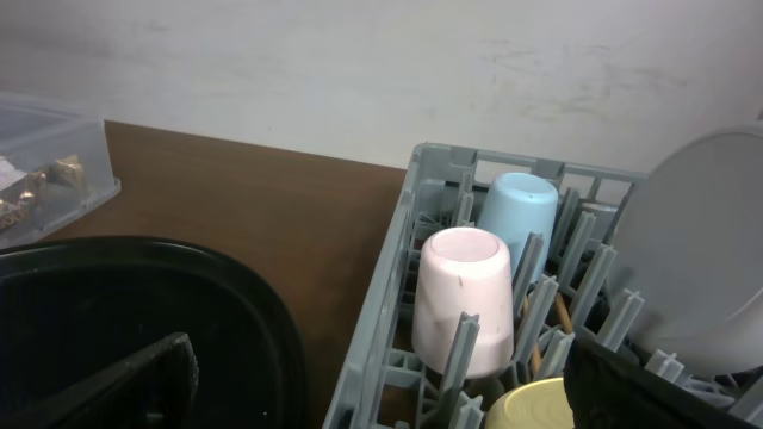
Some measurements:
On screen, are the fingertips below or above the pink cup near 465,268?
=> below
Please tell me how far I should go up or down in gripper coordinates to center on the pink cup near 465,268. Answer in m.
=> 0.058 metres down
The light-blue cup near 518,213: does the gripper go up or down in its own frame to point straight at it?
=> down
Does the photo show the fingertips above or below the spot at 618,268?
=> below
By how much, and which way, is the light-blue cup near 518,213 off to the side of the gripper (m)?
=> 0.117 metres right
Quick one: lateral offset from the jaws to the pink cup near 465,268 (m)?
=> 0.053 metres right
